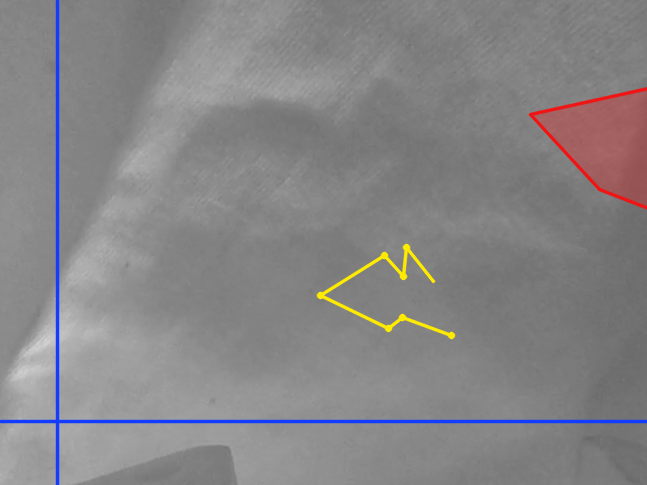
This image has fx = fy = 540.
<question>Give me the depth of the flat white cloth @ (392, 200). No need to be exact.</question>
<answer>0.09 m.</answer>
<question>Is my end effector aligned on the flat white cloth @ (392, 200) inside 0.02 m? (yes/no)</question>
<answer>No.</answer>
